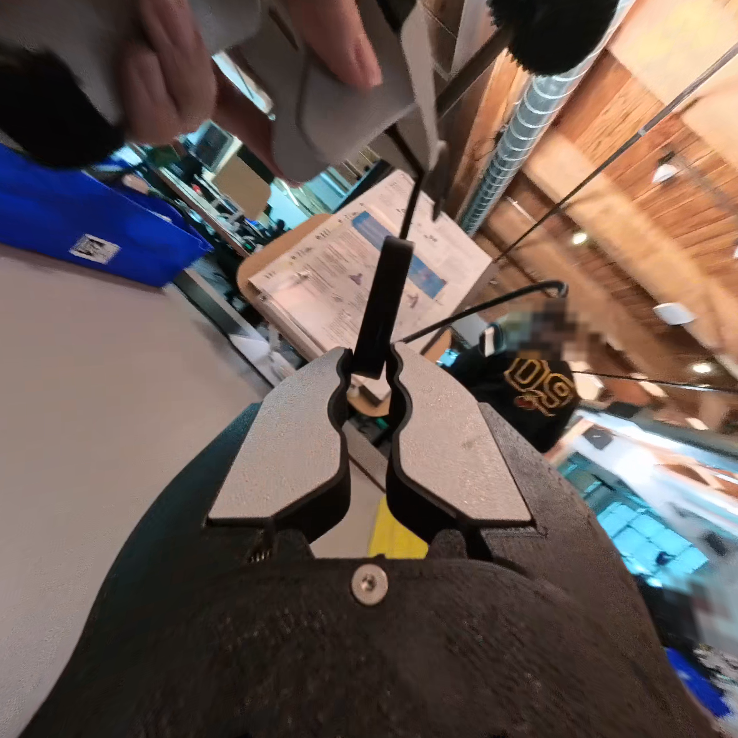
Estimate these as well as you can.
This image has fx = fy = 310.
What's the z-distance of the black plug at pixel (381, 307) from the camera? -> Around 12.5 cm
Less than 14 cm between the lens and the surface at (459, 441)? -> Yes
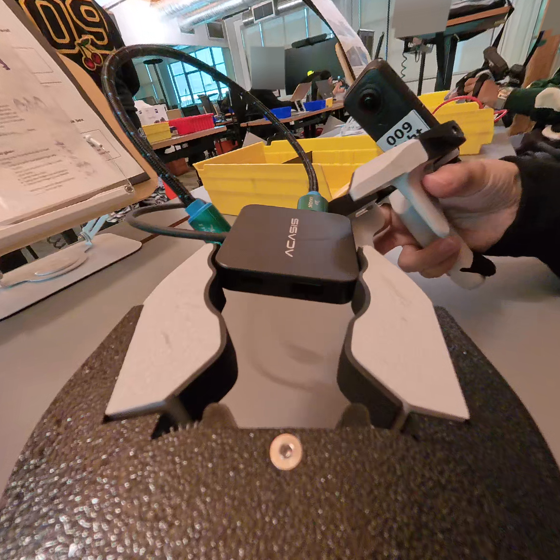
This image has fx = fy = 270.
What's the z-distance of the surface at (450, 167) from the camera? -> Around 16.1 cm
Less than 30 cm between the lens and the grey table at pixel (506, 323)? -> Yes
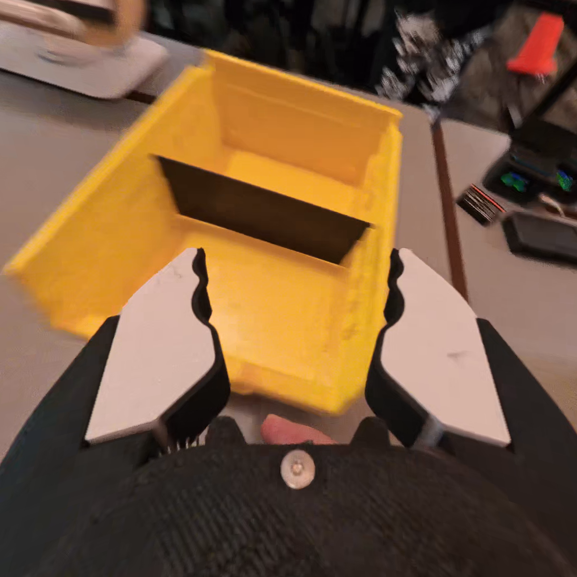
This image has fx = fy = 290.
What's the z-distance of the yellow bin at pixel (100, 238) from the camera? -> Around 21.6 cm
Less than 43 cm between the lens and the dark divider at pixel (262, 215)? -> Yes
